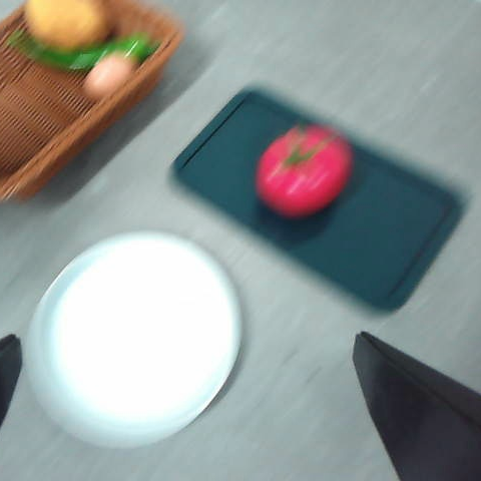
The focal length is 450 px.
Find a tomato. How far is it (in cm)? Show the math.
Pixel: (305, 165)
Edge pixels: (274, 141), (333, 200)
Span in pixels = √((333 − 274)² + (200 − 141)²) = 83 px
Actual span ≈ 7.7 cm
Depth = focal length × actual span / span in pixels = 450 × 7.7 / 83 = 41.7 cm
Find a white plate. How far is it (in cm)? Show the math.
Pixel: (133, 340)
Edge pixels: (61, 424), (206, 253)
Span in pixels = √((206 − 61)² + (424 − 253)²) = 224 px
Actual span ≈ 19.9 cm
Depth = focal length × actual span / span in pixels = 450 × 19.9 / 224 = 40.0 cm
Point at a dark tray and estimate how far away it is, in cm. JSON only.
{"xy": [374, 243], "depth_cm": 43.2}
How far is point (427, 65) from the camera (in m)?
0.516
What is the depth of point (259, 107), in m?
0.512
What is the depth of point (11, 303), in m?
0.450
